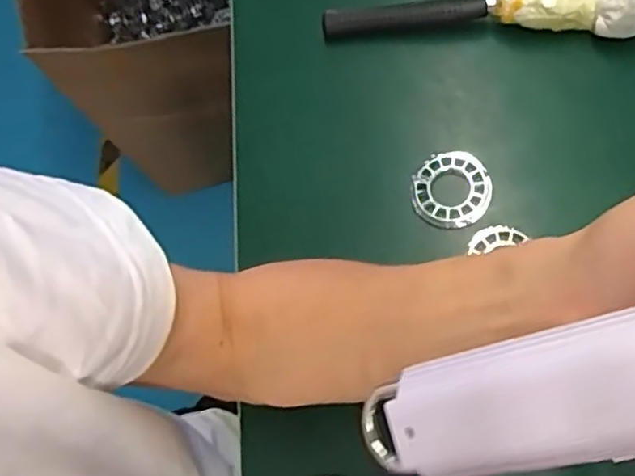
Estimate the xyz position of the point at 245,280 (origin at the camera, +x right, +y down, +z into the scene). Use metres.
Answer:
(-0.035, 0.022, 0.367)

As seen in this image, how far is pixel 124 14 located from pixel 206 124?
1.231ft

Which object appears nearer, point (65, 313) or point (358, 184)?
point (65, 313)

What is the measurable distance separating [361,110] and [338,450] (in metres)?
0.25

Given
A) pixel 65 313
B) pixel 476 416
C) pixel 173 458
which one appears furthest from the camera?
pixel 173 458

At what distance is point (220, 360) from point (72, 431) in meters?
0.08

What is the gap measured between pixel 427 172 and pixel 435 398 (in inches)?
10.74

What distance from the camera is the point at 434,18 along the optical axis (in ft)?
1.66

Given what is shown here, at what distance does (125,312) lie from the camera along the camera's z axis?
0.31 m

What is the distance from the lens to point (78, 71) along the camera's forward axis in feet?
3.21

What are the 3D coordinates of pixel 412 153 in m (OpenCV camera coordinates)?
(0.078, -0.067, 0.498)

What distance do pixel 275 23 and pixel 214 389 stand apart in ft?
1.02

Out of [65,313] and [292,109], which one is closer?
[65,313]

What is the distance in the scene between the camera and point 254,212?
1.633ft

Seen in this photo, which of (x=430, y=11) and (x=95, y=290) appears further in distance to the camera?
(x=430, y=11)

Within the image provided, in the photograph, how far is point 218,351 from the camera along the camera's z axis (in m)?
0.36

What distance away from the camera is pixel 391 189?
1.625 feet

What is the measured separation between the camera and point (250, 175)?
1.659 ft

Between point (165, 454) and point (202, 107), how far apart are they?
770 mm

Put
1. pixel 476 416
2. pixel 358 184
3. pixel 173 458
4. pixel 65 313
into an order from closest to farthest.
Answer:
pixel 476 416 < pixel 65 313 < pixel 173 458 < pixel 358 184

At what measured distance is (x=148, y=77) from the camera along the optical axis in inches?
38.94

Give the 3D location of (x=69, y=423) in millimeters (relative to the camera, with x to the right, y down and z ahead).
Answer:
(-100, 77, 309)

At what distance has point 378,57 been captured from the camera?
519 millimetres
